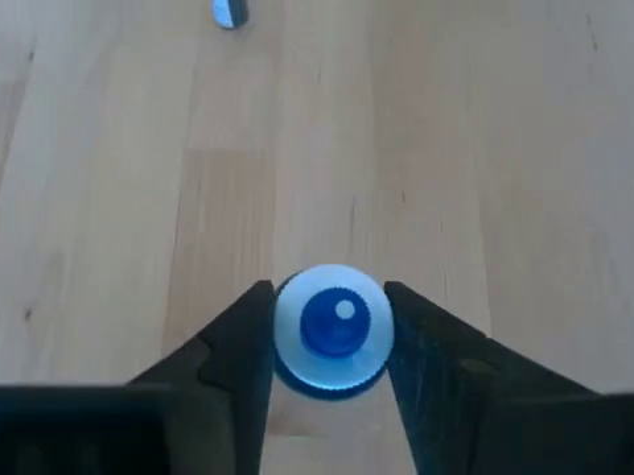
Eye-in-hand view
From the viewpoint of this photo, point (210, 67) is 22.3 cm away.
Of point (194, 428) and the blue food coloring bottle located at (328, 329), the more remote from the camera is the blue food coloring bottle located at (328, 329).
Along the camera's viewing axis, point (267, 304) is 8.9 cm out.
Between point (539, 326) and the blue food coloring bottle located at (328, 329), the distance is 13.4 cm.
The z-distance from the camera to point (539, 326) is 18.5 cm.
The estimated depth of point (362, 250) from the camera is 19.4 cm.
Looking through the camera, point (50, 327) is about 18.3 cm away.
